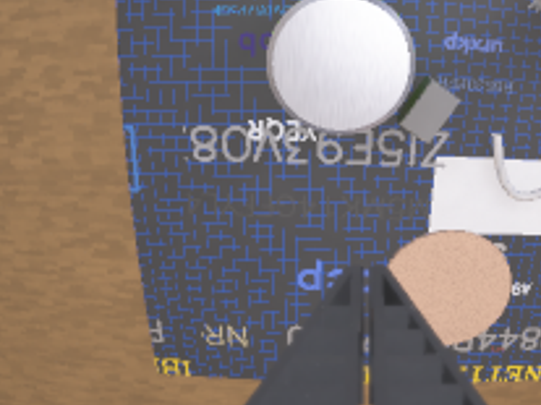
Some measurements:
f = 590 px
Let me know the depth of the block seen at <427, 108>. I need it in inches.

about 13.2 inches

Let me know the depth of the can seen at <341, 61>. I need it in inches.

about 12.5 inches

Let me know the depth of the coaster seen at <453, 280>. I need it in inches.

about 15.7 inches

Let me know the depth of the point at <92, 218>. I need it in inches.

about 49.1 inches

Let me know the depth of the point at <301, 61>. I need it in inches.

about 12.6 inches

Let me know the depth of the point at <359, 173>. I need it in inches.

about 15.0 inches

